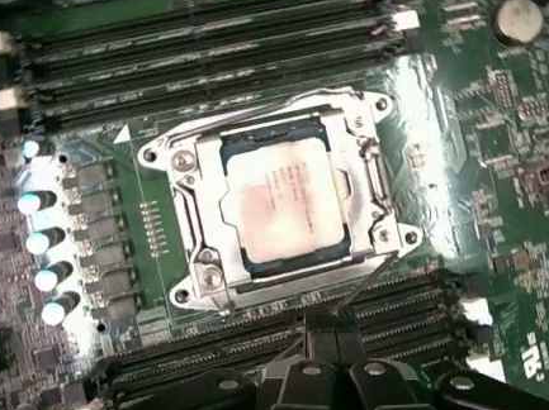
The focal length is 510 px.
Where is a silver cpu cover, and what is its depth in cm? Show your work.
Pixel: (282, 194)
Endpoints: (179, 221), (383, 175)
Size in pixels = √((383 − 179)² + (221 − 175)²) = 209 px
True size ≈ 8.2 cm
Depth = focal length × true size / size in pixels = 510 × 8.2 / 209 = 20.0 cm
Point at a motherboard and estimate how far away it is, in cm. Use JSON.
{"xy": [155, 177], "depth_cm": 19.5}
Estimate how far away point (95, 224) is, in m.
0.185
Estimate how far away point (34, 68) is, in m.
0.184
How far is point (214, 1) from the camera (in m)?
0.198
